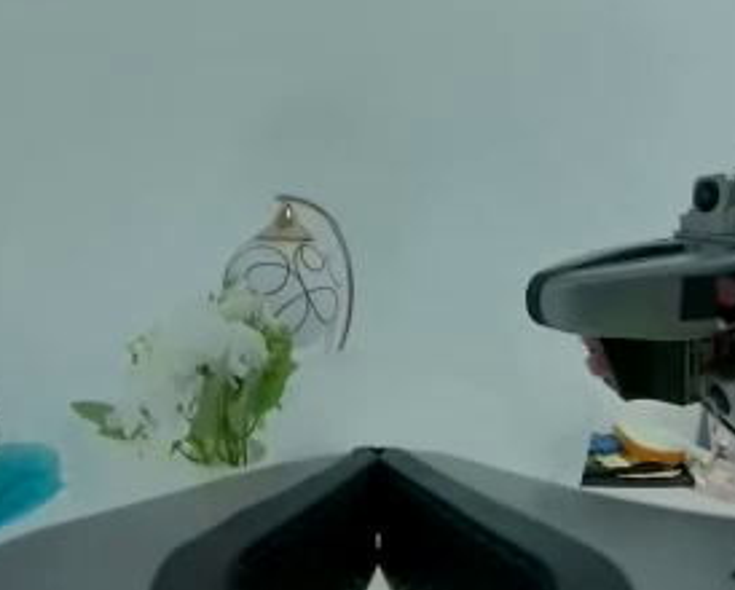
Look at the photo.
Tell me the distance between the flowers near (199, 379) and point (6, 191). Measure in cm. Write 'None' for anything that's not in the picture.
54.8 centimeters
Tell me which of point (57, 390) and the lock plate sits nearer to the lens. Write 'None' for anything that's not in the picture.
None
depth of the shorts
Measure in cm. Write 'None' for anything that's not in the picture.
None
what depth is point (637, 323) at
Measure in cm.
15.4 centimeters
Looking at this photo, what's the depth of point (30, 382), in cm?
51.4 centimeters
